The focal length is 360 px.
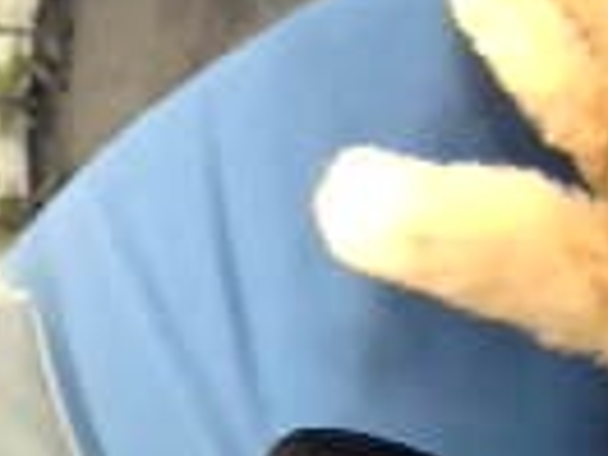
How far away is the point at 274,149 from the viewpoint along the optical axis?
0.424 ft

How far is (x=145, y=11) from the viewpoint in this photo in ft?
4.561

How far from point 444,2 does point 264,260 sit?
0.352 feet

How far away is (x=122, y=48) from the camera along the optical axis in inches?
59.20

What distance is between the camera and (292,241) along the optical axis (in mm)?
127

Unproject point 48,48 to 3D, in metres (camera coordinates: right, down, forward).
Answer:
(-1.753, -1.238, 1.923)

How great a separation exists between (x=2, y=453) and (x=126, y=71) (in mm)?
1608

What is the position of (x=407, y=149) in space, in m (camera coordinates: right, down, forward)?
(0.031, -0.023, 0.102)

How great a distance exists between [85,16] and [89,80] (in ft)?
1.835

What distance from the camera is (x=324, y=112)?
11.6 centimetres

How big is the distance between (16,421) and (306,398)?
0.492 m

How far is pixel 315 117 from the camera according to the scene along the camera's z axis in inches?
4.65

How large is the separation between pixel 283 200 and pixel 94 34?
228.4cm

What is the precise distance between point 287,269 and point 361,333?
3.5 cm

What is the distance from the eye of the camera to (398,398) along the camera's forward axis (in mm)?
108

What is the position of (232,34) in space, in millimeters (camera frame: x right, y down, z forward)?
(-232, -643, 1073)

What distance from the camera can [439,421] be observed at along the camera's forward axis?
101 millimetres

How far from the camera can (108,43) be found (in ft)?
5.224
